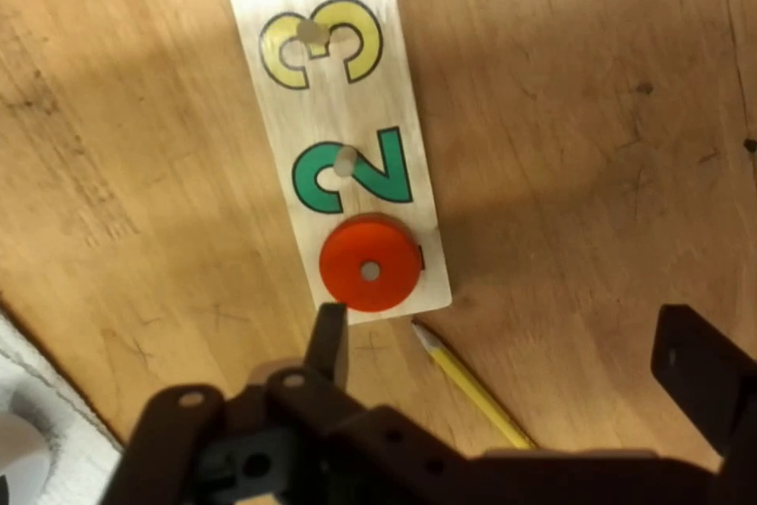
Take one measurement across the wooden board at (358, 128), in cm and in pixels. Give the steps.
Physical size ≈ 5.3 cm
Endpoints: (270, 145), (418, 117)
Size in the image = sqrt((418 - 270)^2 + (145 - 117)^2) = 151 px
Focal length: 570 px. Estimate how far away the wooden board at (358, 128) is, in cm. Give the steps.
Depth = focal length * physical size / size in the image = 570 * 5.3 / 151 = 20.0 cm
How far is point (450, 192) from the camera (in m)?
0.220
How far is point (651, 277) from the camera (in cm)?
23.3
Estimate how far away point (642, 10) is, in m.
0.199
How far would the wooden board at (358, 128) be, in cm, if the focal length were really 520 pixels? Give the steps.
Depth = focal length * physical size / size in the image = 520 * 5.3 / 151 = 18.3 cm
